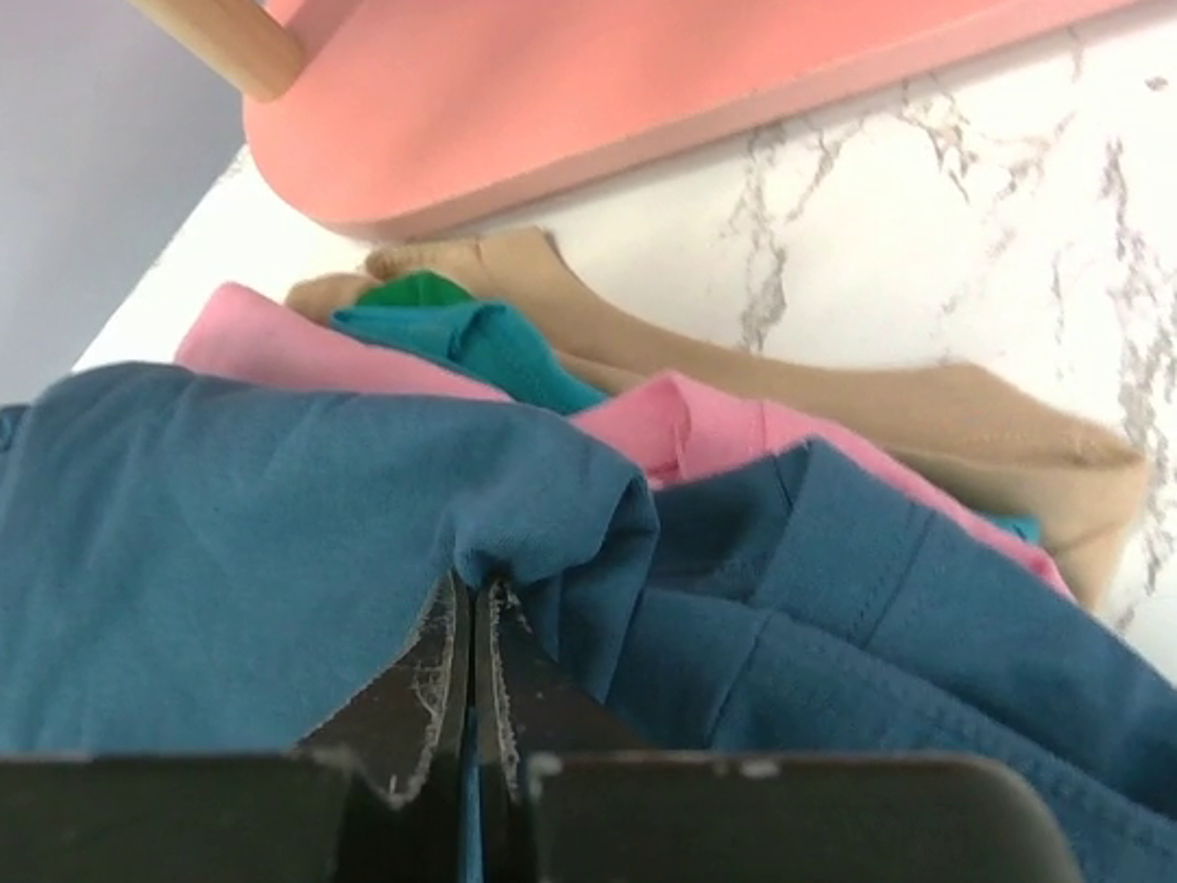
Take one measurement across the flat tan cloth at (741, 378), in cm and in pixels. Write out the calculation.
Physical span ≈ 23.9 cm
Edge pixels: (395, 248), (1132, 525)
Span in pixels = √((1132 − 395)² + (525 − 248)²) = 787 px
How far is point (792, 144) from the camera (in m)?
0.256
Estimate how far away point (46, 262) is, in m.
0.441
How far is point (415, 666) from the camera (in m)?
0.103
